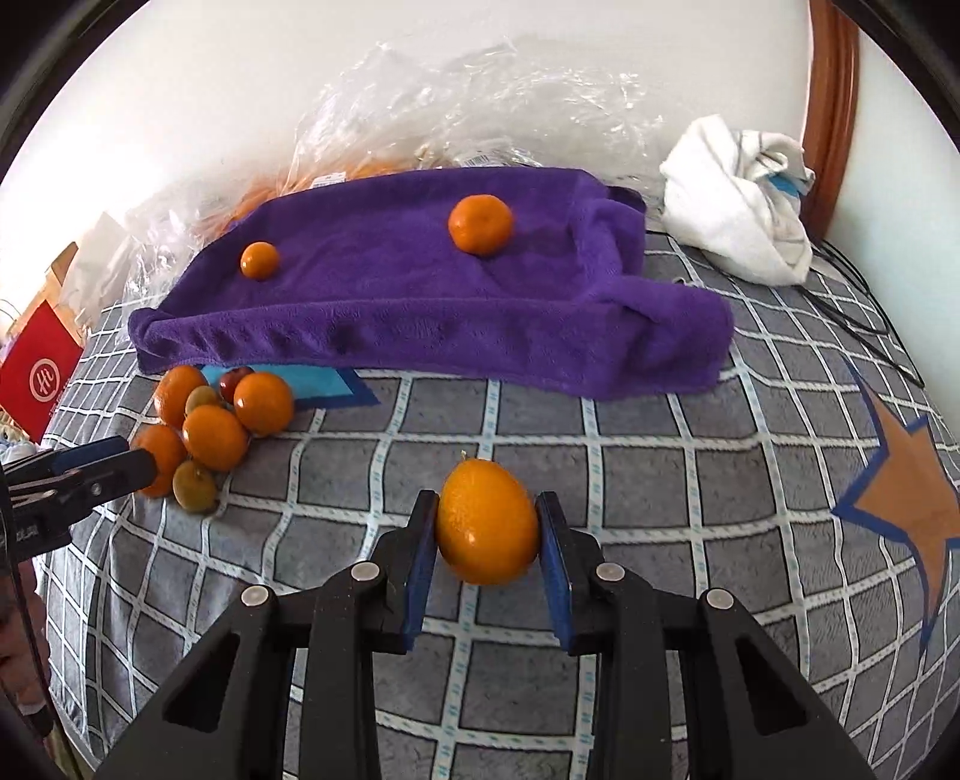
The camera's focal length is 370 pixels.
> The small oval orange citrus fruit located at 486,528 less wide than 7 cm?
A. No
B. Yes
B
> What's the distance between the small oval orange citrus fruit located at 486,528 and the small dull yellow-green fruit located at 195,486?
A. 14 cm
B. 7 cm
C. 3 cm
A
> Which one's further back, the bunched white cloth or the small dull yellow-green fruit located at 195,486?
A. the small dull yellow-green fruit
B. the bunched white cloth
B
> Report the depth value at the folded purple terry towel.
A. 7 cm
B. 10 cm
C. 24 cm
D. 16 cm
D
